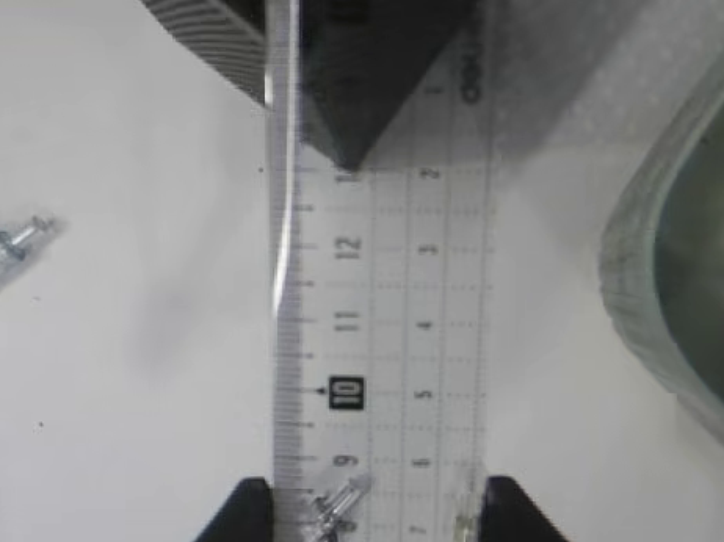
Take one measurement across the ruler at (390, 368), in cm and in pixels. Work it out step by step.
Physical span ≈ 3.1 cm
Edges: (275, 368), (483, 368)
Apparent span = 483 − 275 = 208 px
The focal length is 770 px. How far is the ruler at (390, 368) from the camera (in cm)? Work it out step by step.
Distance = focal length × physical span / apparent span = 770 × 3.1 / 208 = 11.5 cm
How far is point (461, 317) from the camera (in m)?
0.112
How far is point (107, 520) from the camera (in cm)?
25.0
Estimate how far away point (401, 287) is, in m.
0.110
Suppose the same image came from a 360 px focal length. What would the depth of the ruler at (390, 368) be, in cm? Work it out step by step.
Distance = focal length × physical span / apparent span = 360 × 3.1 / 208 = 5.4 cm
